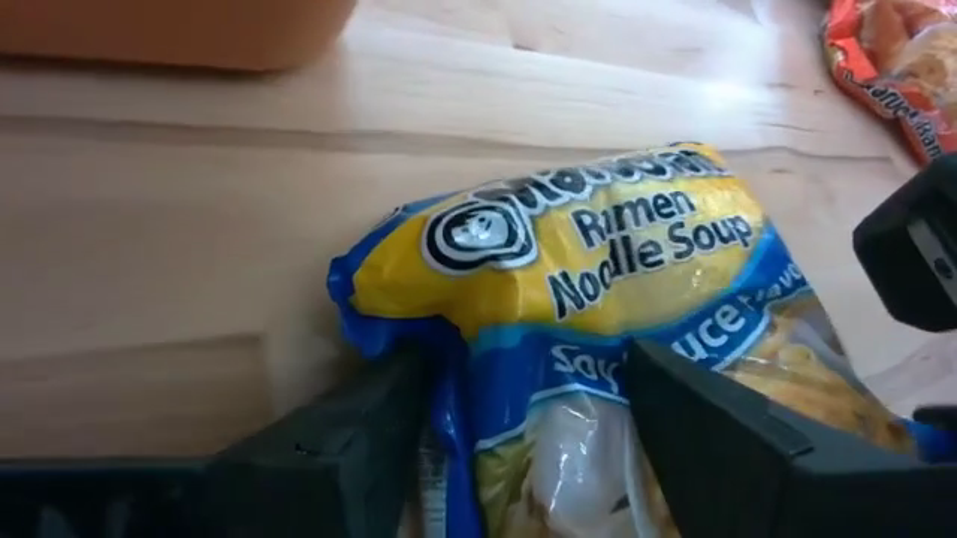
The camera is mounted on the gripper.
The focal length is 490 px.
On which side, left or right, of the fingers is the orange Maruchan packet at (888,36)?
right
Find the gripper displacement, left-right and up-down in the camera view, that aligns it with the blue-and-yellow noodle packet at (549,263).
0.1 inches right, 1.0 inches up
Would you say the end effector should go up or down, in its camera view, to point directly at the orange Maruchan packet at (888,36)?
up
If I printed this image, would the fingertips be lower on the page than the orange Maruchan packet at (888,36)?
yes
